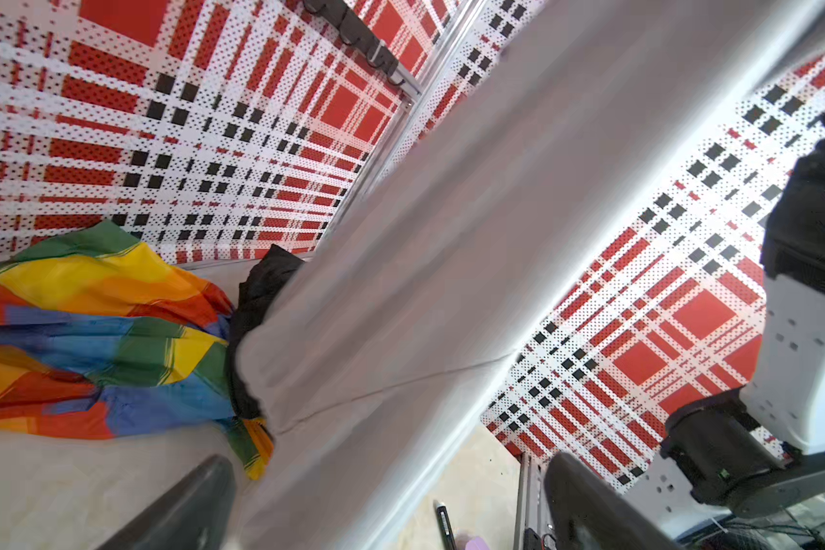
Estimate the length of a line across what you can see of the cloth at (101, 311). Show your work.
Real size ≈ 26.7 cm
Endpoints: (78, 437), (117, 227)
Size in pixels = √((117 - 78)² + (437 - 227)²) = 214 px
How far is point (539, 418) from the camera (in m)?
0.794
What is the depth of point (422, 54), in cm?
69.8
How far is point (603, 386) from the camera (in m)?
0.725
